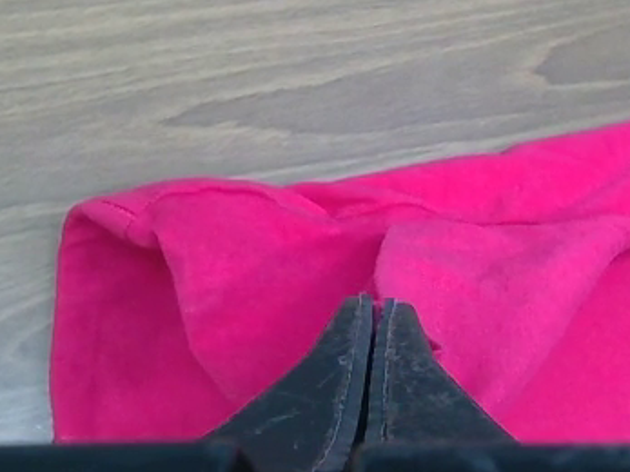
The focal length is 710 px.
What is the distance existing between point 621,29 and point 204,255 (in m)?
0.28

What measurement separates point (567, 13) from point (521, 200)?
13.0 cm

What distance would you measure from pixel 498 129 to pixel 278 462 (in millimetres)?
296

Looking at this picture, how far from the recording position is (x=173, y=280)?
0.27 meters

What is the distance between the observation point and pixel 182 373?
263mm

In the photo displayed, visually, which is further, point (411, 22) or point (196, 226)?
point (411, 22)

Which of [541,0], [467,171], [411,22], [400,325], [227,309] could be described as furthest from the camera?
[541,0]

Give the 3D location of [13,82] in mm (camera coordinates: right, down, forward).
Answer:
(-114, -59, 287)

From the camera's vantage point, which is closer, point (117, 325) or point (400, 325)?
point (400, 325)

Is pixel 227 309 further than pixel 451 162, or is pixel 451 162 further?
pixel 451 162

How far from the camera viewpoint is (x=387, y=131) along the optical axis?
1.065ft

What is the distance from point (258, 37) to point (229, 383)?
0.507 feet

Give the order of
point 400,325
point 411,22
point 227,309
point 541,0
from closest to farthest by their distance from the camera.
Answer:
point 400,325 < point 227,309 < point 411,22 < point 541,0

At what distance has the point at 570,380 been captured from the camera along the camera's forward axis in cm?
30.5

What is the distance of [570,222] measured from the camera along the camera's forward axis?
321 mm

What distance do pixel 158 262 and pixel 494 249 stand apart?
0.444ft

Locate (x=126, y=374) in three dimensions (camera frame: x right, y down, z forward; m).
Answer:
(-0.065, 0.049, 0.259)

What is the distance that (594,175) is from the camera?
33.9cm

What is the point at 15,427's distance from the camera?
0.823 ft

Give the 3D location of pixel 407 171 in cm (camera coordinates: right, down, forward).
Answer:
(4.2, -2.9, 31.7)

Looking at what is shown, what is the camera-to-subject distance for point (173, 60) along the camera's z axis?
30.7cm

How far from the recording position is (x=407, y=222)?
0.968 feet

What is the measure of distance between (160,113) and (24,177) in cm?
5.7
